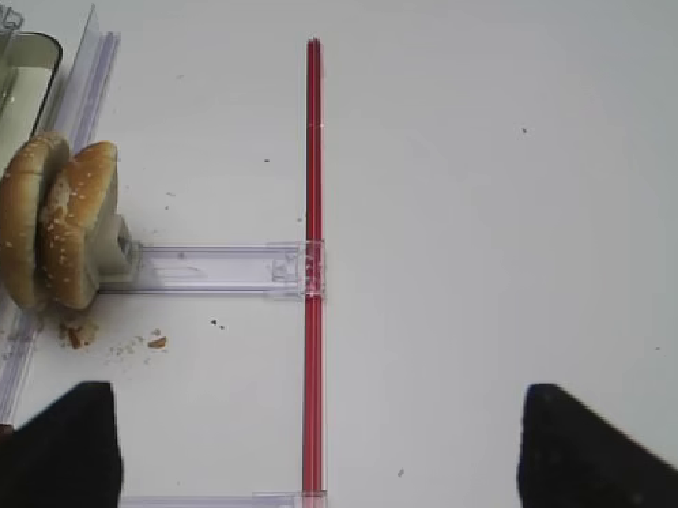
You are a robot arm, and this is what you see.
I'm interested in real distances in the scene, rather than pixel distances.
direct distance point (365,6)–point (46,162):
34 centimeters
depth reading for point (150,469):
33 centimeters
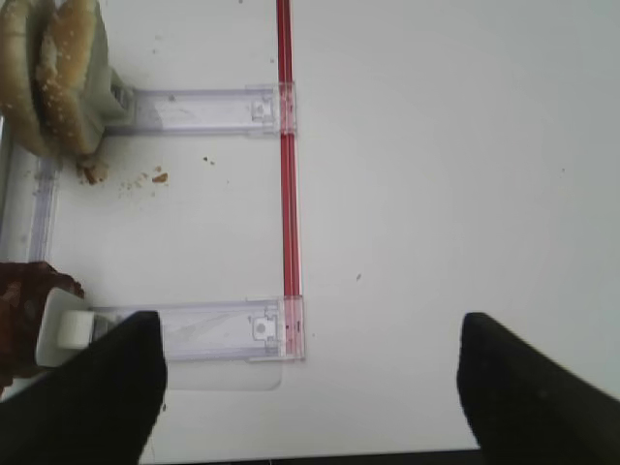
direct distance point (347,297)–point (218,442):
11 centimeters
depth reading for point (445,425):
29 centimeters
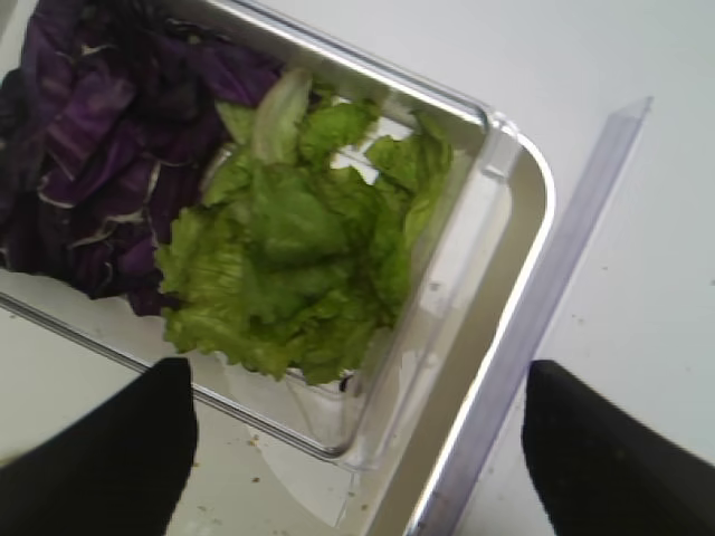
direct distance point (288,27)–point (76,321):
15 centimeters
depth reading for point (448,403):
22 centimeters
